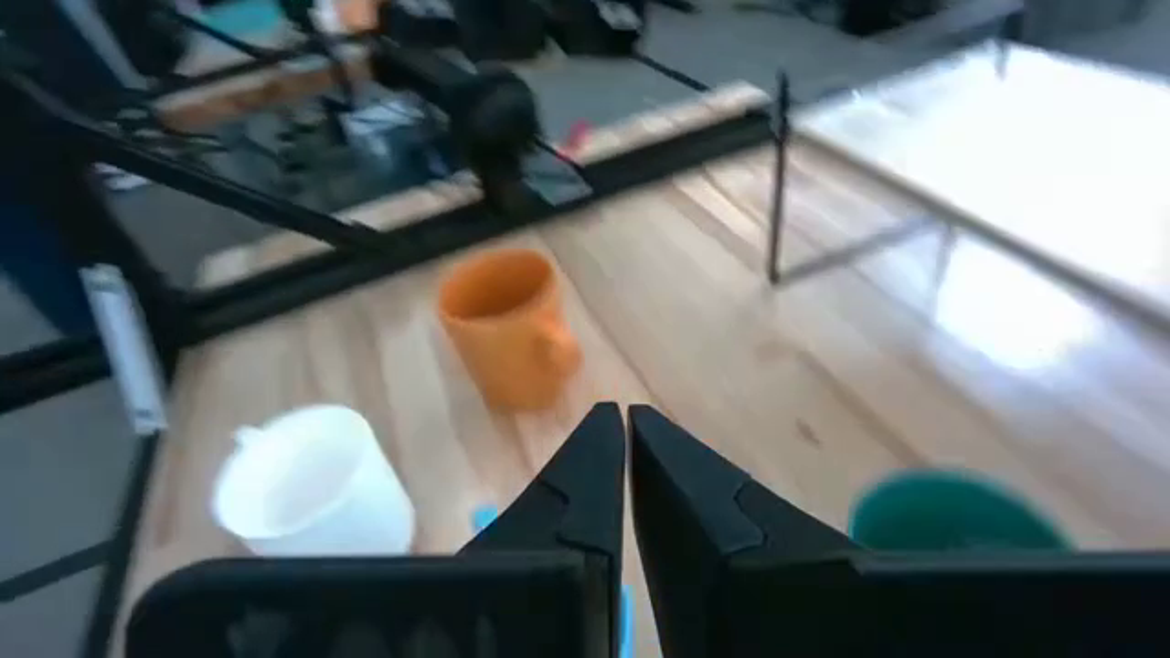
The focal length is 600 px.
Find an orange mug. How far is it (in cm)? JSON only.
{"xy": [525, 377], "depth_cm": 41.7}
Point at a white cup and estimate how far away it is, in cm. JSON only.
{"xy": [306, 454], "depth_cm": 36.0}
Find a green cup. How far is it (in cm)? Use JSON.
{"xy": [933, 510], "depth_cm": 25.4}
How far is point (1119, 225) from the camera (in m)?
0.277
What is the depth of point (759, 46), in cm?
325.6
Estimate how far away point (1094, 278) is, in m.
0.257
